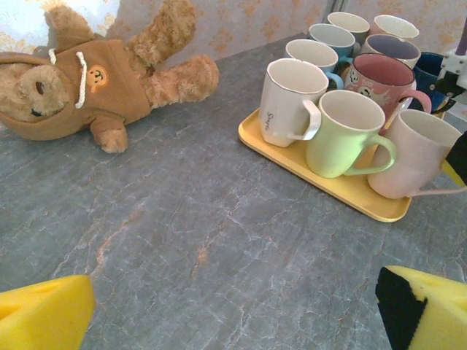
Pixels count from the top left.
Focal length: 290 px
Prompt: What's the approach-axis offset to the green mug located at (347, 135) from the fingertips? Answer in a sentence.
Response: The forward distance from the fingertips along the approach axis to the green mug located at (347, 135) is 26.1 centimetres.

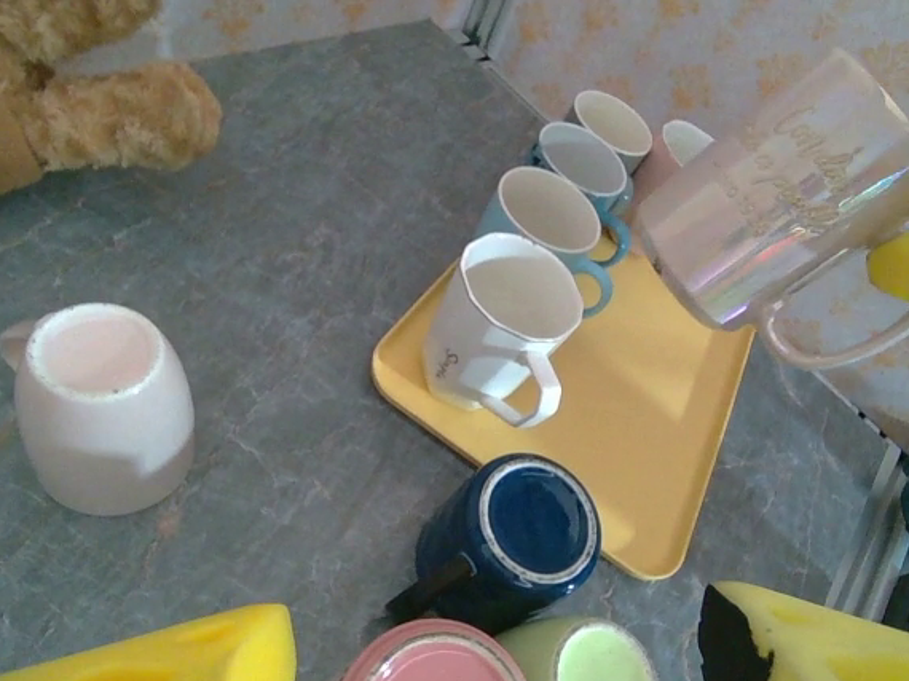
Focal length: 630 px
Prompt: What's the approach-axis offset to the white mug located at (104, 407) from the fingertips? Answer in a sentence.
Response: The forward distance from the fingertips along the approach axis to the white mug located at (104, 407) is 16.7 centimetres.

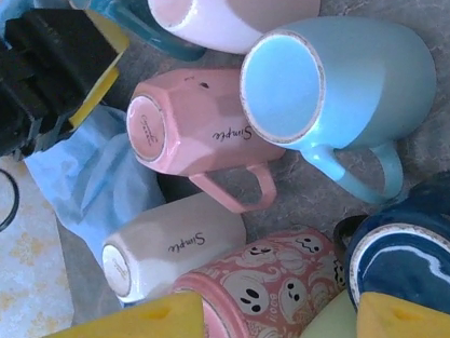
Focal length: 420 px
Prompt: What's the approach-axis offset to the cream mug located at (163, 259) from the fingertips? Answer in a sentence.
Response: The forward distance from the fingertips along the approach axis to the cream mug located at (163, 259) is 19.8 centimetres.

